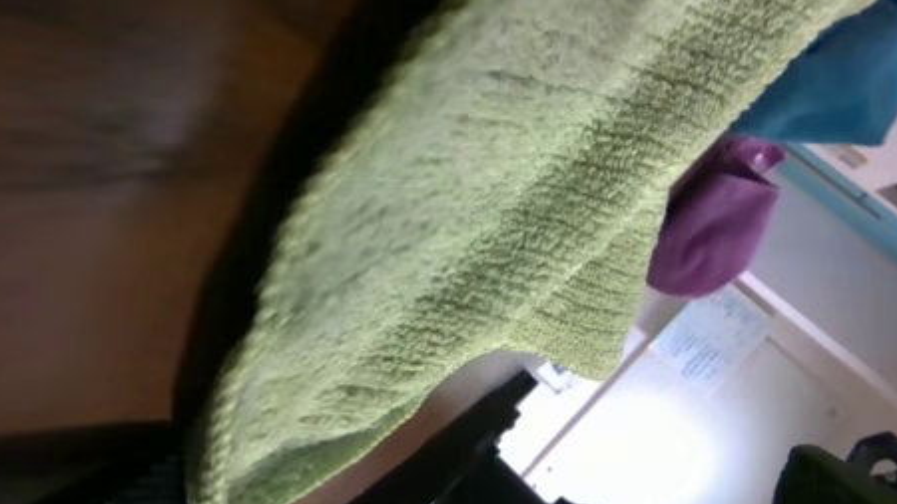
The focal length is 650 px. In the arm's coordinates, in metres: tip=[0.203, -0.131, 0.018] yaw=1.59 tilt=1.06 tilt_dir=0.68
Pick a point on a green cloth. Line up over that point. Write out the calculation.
Green cloth: at (465, 238)
Where the gripper would land: (320, 331)
Offset right in the image ≈ 0.031 m
Offset up in the image ≈ -0.011 m (as if seen from straight overhead; perspective puts the point's pixel above the landing spot)
Image right, in the arm's axes = (cos(yaw), sin(yaw)) = (cos(1.59), sin(1.59)) = (-0.019, 1.000)
Image up, in the arm's axes = (-sin(yaw), cos(yaw)) = (-1.000, -0.019)
Move = offset right × image right + offset up × image up = 0.031 × (-0.019, 1.000) + (-0.011) × (-1.000, -0.019) = (0.010, 0.031) m
Target = tip + move = (0.203, -0.131) + (0.010, 0.031) = (0.213, -0.100) m
Length of the move = √(0.010² + 0.031²) = 0.033 m
Lined up before moving (within 0.02 m)? 0.033 ≥ 0.02, so no
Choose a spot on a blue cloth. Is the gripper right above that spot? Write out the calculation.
Blue cloth: at (834, 100)
Where the gripper would land: (320, 331)
Offset right in the image ≈ 0.333 m
Offset up in the image ≈ -0.255 m (as if seen from straight overhead; perspective puts the point's pixel above the landing spot)
Image right, in the arm's axes = (cos(yaw), sin(yaw)) = (cos(1.59), sin(1.59)) = (-0.019, 1.000)
Image up, in the arm's axes = (-sin(yaw), cos(yaw)) = (-1.000, -0.019)
Move = offset right × image right + offset up × image up = 0.333 × (-0.019, 1.000) + (-0.255) × (-1.000, -0.019) = (0.249, 0.338) m
Target = tip + move = (0.203, -0.131) + (0.249, 0.338) = (0.452, 0.207) m
Length of the move = √(0.249² + 0.338²) = 0.420 m
Lined up (within 0.02 m)? 0.420 ≥ 0.02, so no
